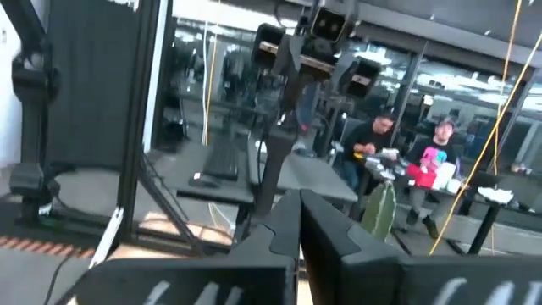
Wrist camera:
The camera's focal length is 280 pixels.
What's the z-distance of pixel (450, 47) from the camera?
approx. 3691 mm
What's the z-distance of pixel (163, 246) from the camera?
approx. 766 mm
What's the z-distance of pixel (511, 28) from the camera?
approx. 3603 mm
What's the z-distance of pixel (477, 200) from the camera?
approx. 2558 mm
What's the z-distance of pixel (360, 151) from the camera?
approx. 3351 mm
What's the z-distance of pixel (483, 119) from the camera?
approx. 4017 mm
